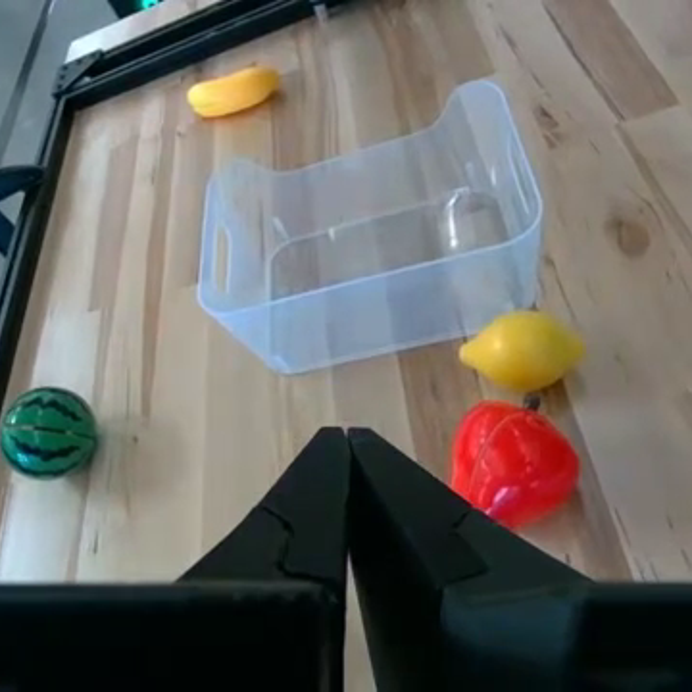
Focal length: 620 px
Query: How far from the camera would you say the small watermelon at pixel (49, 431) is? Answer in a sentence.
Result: The z-distance from the camera to the small watermelon at pixel (49, 431) is 0.401 m.
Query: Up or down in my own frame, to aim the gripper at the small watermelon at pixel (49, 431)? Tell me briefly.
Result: Move the gripper down.
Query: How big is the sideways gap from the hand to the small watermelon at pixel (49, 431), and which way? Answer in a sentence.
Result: To be in line with the small watermelon at pixel (49, 431), the fingertips should slide 0.173 m left.
